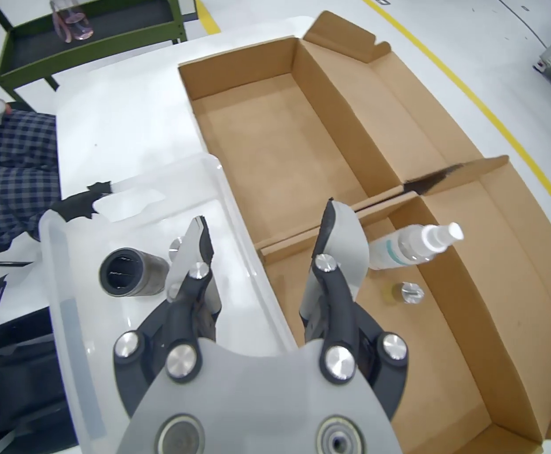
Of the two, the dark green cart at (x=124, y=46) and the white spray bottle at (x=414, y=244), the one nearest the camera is the white spray bottle.
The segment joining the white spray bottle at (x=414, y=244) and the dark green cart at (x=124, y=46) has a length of 102.0cm.
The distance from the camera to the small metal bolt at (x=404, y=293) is 24.3cm.
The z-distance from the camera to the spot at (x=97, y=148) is 33.5cm.
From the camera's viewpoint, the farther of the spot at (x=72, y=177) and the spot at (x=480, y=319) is the spot at (x=72, y=177).
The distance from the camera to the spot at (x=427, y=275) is 28.9cm.
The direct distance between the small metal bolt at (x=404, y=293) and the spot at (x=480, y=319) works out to 9.6cm.
